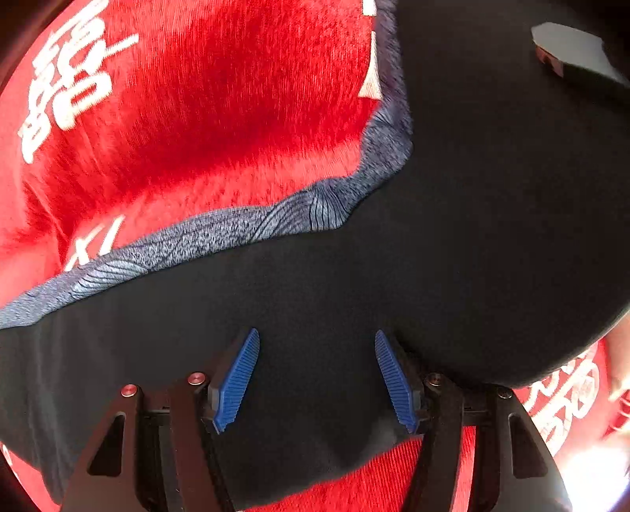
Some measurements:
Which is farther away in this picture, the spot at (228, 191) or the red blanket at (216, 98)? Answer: The spot at (228, 191)
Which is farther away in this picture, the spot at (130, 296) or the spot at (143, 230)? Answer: The spot at (143, 230)
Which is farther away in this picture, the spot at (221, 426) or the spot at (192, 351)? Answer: The spot at (192, 351)
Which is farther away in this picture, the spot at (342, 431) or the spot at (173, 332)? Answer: The spot at (173, 332)
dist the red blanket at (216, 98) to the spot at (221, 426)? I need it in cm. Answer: 19.5 cm
